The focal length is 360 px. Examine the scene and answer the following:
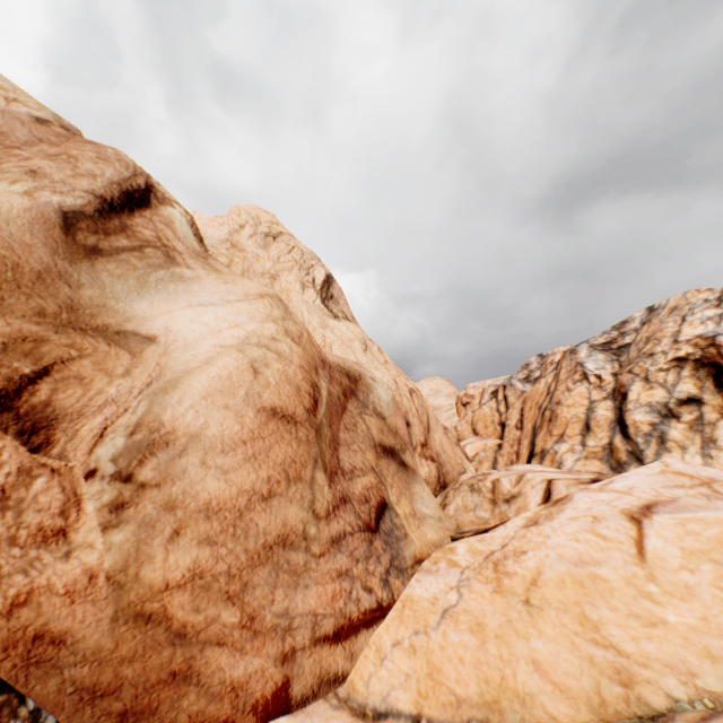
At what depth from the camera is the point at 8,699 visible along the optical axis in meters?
3.93

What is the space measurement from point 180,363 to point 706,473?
9595 mm

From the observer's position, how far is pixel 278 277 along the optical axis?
15.1 metres

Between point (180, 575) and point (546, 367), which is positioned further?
point (546, 367)

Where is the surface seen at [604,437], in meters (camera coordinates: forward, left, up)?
(17.39, -11.71, -3.67)

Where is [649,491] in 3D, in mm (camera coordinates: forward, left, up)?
(6449, -5129, -2328)

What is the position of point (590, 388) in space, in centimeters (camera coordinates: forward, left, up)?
(1956, -1238, -144)

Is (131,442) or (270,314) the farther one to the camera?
(270,314)

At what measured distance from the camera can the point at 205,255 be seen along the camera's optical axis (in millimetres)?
7996

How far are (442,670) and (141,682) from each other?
404cm

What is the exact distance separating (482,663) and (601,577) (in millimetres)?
2117

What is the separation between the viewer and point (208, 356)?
19.1 feet

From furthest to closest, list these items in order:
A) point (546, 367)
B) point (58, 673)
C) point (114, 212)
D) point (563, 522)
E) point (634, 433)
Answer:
point (546, 367) > point (634, 433) > point (114, 212) > point (563, 522) > point (58, 673)

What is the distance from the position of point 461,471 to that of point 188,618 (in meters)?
11.3

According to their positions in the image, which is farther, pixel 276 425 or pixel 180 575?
pixel 276 425

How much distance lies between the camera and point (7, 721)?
12.5 ft

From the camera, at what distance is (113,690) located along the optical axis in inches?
173

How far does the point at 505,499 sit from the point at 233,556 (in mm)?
6643

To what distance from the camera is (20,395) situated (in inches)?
181

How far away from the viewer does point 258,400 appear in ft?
19.3

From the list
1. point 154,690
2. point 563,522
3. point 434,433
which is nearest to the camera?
point 154,690

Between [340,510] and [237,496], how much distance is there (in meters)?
1.78

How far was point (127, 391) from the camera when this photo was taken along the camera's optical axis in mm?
5328
